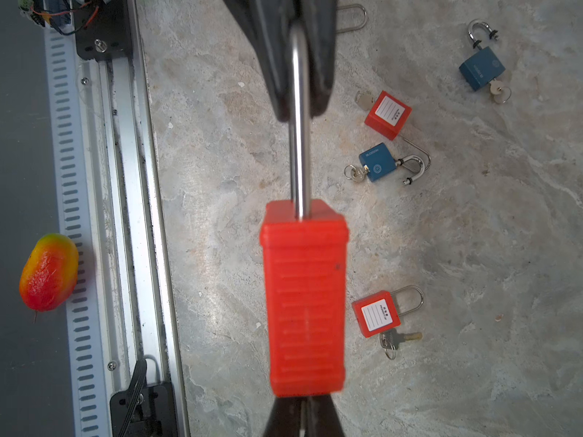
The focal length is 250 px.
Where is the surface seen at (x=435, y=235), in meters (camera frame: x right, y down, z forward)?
(0.189, 0.022, 0.317)

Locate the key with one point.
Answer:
[302,416]

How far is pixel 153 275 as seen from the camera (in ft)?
1.04

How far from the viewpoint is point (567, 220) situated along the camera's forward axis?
31.6 centimetres

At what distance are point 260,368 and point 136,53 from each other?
437 millimetres

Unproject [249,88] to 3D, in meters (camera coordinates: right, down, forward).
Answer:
(-0.060, -0.168, 0.356)

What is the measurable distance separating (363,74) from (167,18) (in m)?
0.29

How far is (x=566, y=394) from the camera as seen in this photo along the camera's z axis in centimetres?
28.3

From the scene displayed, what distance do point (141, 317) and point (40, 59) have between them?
14.38 inches

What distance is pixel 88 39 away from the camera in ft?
1.18

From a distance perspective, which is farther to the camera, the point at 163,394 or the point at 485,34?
the point at 485,34

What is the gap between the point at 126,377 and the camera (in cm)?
29.4

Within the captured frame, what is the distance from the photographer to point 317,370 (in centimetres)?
6.3

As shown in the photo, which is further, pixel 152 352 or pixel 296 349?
pixel 152 352

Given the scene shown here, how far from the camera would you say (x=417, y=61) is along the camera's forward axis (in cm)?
35.7

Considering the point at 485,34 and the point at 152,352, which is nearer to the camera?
the point at 152,352

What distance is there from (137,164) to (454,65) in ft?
1.50

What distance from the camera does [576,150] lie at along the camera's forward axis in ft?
1.08
